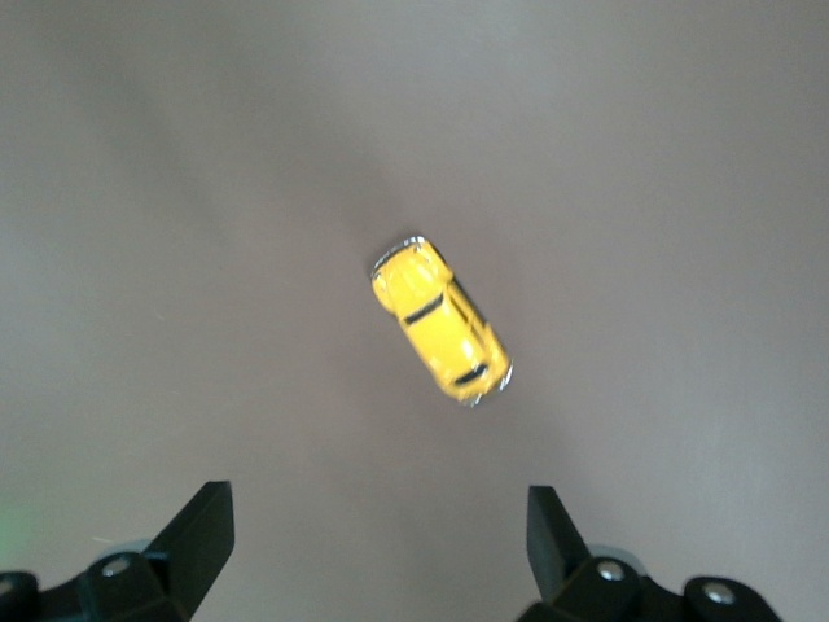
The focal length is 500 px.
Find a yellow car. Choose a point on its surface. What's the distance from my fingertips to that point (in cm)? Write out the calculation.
Where the fingertips would meet: at (384, 495), depth ~ 16.4 cm
Yellow car: at (416, 285), depth ~ 30.1 cm
Forward = object depth - fingertip depth = 30.1 - 16.4 = 13.7 cm
Right of the fingertips ~ 1.0 cm
Down from the fingertips ~ -7.6 cm
Total distance = sqrt(forward**2 + right**2 + down**2) = sqrt(13.7**2 + 1.0**2 + (-7.6)**2) = 15.7 cm
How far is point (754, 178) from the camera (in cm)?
29.1
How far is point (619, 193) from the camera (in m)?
0.304
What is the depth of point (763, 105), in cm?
28.3
